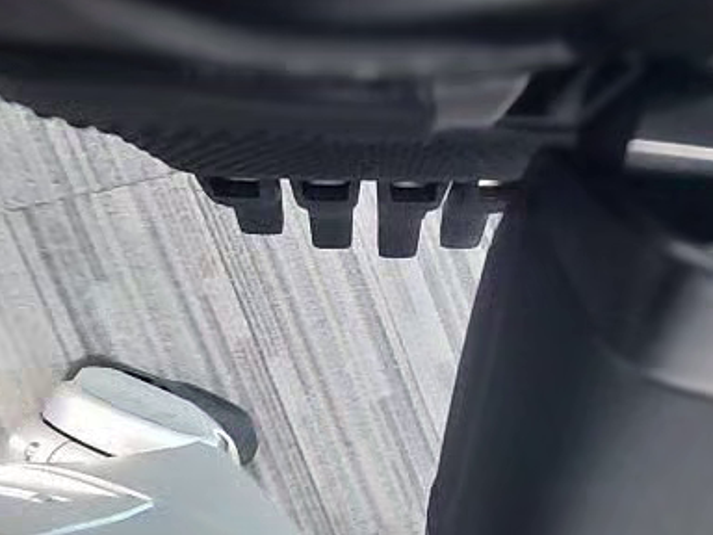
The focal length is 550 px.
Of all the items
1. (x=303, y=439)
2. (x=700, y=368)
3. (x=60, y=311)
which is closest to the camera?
(x=700, y=368)

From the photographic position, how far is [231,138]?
2.48 inches

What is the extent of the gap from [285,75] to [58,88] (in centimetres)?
2.2

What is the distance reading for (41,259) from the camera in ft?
1.755

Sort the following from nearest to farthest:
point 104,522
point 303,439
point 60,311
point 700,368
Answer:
point 700,368, point 104,522, point 60,311, point 303,439

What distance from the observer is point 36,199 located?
542 millimetres

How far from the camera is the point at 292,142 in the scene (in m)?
0.063

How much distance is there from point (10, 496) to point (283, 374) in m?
0.473

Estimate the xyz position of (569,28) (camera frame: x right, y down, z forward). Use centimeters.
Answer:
(1.6, -1.8, 4.4)

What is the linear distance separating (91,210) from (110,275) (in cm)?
6.6

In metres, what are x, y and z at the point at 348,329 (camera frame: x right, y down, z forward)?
(-0.011, 0.078, 0.666)

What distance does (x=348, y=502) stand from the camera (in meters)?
0.635

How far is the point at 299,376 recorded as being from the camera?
2.065ft

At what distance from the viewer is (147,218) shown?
583 mm

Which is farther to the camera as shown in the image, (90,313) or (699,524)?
(90,313)

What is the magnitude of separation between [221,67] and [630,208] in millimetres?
35

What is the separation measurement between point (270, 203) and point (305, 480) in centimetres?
55.4

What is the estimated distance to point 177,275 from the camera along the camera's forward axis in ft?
1.924

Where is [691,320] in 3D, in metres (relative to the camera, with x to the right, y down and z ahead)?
(0.024, 0.004, 0.040)

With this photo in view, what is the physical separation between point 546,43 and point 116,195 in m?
0.590

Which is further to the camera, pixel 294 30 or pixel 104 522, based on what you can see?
pixel 104 522

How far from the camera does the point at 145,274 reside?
0.573 m

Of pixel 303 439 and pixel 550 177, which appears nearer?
pixel 550 177
